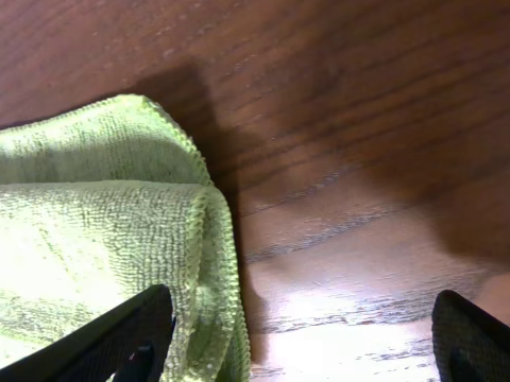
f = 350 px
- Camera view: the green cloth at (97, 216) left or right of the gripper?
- left
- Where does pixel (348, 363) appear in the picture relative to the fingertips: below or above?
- below
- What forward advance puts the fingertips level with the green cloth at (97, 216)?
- 1.1in
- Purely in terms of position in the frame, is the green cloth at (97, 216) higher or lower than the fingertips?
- higher
